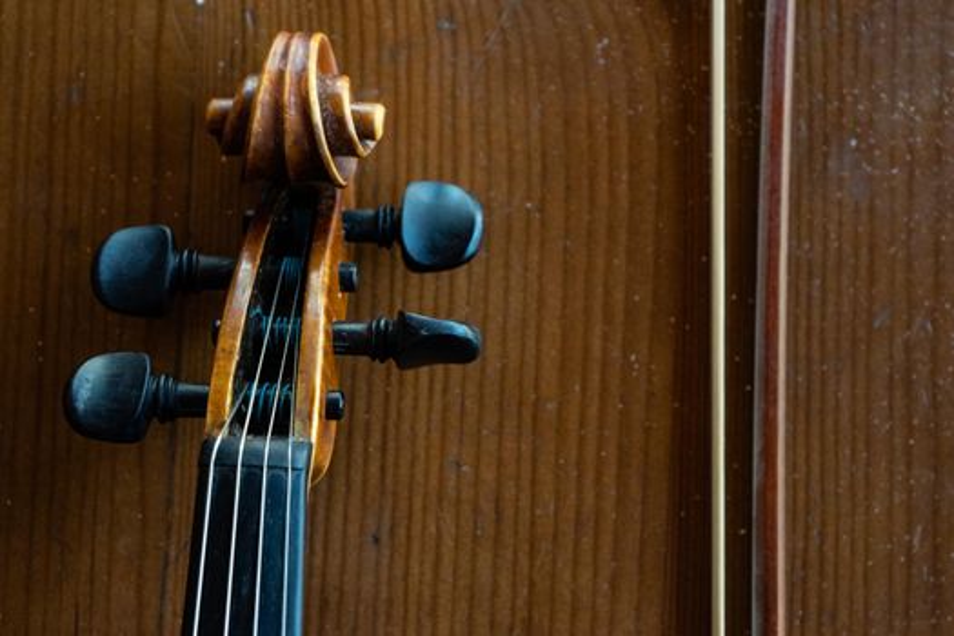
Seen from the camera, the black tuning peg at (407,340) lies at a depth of 410 mm.
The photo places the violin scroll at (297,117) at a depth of 397 mm.
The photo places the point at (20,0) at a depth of 472 mm.
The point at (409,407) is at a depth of 474 mm.
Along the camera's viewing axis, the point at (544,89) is 476 mm out.
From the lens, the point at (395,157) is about 473 mm away.
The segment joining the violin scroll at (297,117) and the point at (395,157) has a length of 78 mm.
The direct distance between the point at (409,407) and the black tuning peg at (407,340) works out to 66 mm.
